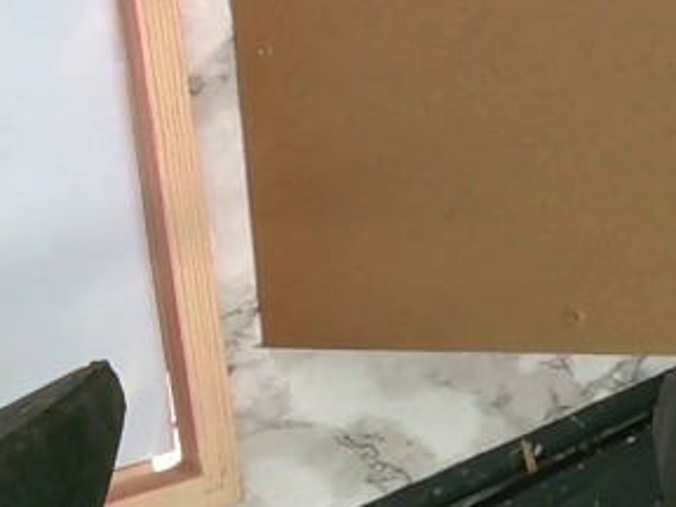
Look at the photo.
distance from camera to the spot at pixel 632,257? About 26.8 centimetres
Quick one: depth of the spot at pixel 200,113? About 32.8 centimetres
Quick one: the spot at pixel 660,29 nearer the lens than the spot at pixel 386,177? (yes/no) Yes
What distance is there between the spot at pixel 334,205 and the spot at pixel 472,116? About 6.0 centimetres
I'd like the distance from the camera to the spot at pixel 334,205. About 31.7 centimetres
distance from camera to the spot at pixel 472,116? About 28.5 centimetres
Report the depth value at the spot at pixel 470,83. About 28.4 centimetres
